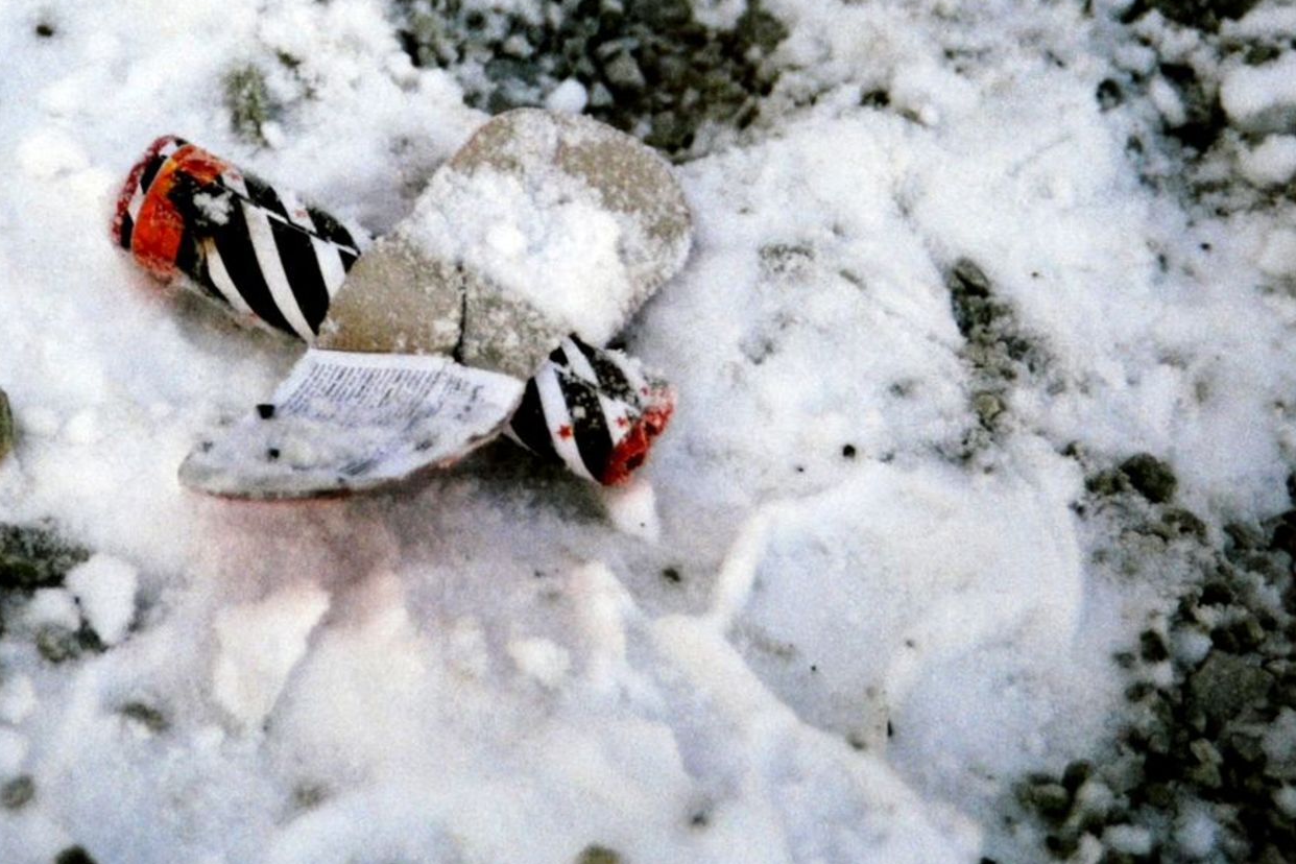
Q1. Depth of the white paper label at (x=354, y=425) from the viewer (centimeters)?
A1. The white paper label at (x=354, y=425) sits about 48.3 centimeters away.

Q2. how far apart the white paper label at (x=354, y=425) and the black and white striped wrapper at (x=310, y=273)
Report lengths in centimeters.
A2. I'd say 4.6 centimeters.

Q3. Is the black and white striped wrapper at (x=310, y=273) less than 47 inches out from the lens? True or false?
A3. true

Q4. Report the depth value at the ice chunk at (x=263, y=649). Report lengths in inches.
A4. About 18.3 inches.

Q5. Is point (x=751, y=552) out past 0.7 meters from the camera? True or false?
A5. false

